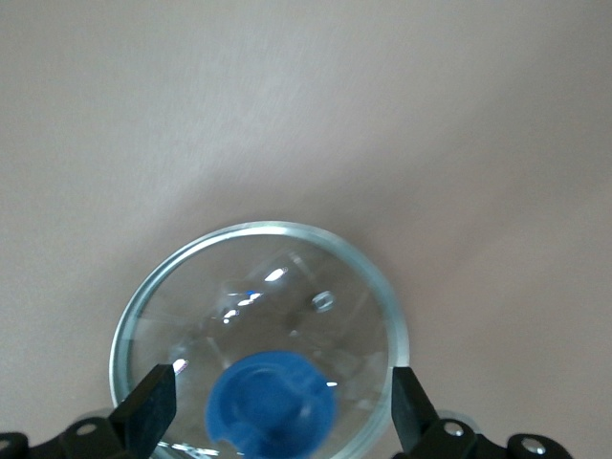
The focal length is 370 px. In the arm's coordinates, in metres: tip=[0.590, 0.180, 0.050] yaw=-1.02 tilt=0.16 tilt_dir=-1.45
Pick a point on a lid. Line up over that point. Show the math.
Lid: pixel (288, 292)
Going straight down, the gripper lands at: (284, 366)
Gap right in the image: about 0.007 m
Gap up in the image: about 0.021 m
Image right, in the arm's axes = (cos(yaw), sin(yaw)) = (cos(-1.02), sin(-1.02)) = (0.523, -0.852)
Image up, in the arm's axes = (-sin(yaw), cos(yaw)) = (0.852, 0.523)
Move = gap right * image right + gap up * image up = 0.007 * (0.523, -0.852) + 0.021 * (0.852, 0.523) = (0.022, 0.005) m
Target = tip + move = (0.590, 0.180) + (0.022, 0.005) = (0.612, 0.185) m
Length of the move = sqrt(0.022^2 + 0.005^2) = 0.023 m
Lined up before moving (within 0.02 m)? 0.023 >= 0.02, so no
